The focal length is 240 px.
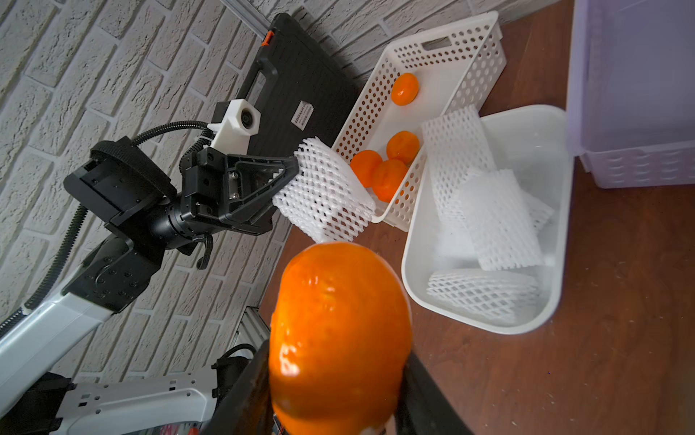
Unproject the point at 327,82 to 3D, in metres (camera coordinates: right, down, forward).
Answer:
(-0.021, -0.328, 0.655)

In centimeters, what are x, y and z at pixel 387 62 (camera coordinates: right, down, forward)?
(11.7, -31.6, 54.7)

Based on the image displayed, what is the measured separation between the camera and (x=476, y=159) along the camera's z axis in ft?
1.016

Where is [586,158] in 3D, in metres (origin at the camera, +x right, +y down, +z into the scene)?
(0.233, -0.047, 0.225)

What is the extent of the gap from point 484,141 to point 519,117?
0.044 m

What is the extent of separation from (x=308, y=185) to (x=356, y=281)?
0.167m

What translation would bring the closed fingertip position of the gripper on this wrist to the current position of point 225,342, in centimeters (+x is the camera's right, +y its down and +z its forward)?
(-34.3, 32.2, 66.4)

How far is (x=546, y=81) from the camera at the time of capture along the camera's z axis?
33.3 cm

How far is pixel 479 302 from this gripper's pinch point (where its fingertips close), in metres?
0.222

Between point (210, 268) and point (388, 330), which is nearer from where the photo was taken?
point (388, 330)

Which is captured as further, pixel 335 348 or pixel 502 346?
pixel 502 346

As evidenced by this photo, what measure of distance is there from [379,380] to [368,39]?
0.706 metres

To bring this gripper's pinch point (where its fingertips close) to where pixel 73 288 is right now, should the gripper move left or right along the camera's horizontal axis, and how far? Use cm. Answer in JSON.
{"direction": "left", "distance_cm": 27.2}

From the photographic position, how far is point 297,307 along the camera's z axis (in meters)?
0.071

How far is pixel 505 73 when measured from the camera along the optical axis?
1.251 ft

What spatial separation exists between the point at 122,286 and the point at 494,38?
56.3cm

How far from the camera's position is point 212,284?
70.6 centimetres

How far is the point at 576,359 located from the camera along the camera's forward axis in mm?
228

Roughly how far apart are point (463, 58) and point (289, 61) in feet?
1.271

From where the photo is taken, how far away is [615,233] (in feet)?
0.775

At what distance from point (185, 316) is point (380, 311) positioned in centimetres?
78.7

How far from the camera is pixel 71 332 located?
263 mm

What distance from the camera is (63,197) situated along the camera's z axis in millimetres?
512

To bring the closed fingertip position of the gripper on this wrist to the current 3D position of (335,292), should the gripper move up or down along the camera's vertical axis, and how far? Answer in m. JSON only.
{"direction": "up", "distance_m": 0.029}

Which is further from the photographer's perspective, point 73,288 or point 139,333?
point 139,333

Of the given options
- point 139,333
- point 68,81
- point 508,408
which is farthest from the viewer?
point 139,333

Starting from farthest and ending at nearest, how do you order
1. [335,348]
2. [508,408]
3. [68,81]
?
[68,81] > [508,408] > [335,348]
